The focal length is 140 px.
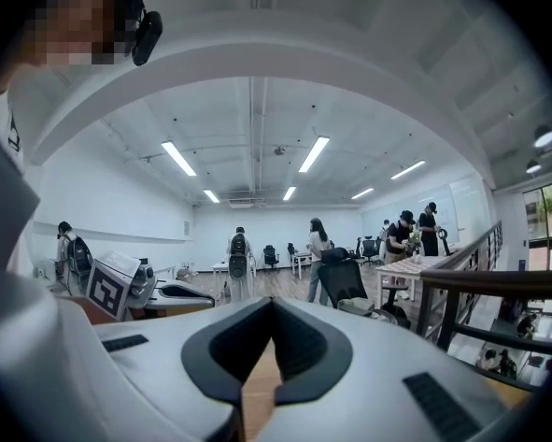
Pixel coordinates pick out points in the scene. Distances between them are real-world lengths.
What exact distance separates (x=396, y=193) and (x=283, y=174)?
4.263 m

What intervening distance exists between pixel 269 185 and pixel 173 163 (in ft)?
11.354

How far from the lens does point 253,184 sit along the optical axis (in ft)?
15.791

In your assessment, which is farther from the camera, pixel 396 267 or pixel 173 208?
pixel 173 208

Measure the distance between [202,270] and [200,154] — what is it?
455.3cm

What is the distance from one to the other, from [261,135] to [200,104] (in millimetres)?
1302

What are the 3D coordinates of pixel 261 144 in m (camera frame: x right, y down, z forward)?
(-0.278, -1.563, 2.656)

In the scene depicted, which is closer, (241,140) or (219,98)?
(219,98)

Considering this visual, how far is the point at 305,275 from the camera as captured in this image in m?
4.483

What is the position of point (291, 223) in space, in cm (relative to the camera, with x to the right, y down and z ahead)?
(65.5, 11.6, 574.9)

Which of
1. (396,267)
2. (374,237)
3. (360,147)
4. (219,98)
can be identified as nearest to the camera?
(396,267)

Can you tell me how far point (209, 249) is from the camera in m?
5.444

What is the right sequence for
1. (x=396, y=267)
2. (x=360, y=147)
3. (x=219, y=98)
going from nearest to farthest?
(x=396, y=267) < (x=219, y=98) < (x=360, y=147)

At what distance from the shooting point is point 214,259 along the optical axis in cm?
540.7

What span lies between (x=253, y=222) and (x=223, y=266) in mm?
3047

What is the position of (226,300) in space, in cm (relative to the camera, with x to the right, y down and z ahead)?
(-109.7, 176.9, 275.7)

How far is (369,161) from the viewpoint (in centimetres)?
393.6

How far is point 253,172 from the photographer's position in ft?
13.260

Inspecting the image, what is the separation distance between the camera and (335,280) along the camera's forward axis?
4.125 ft

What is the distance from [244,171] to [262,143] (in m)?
1.450

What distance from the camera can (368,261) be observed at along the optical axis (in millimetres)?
4897

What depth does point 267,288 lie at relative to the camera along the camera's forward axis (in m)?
3.472
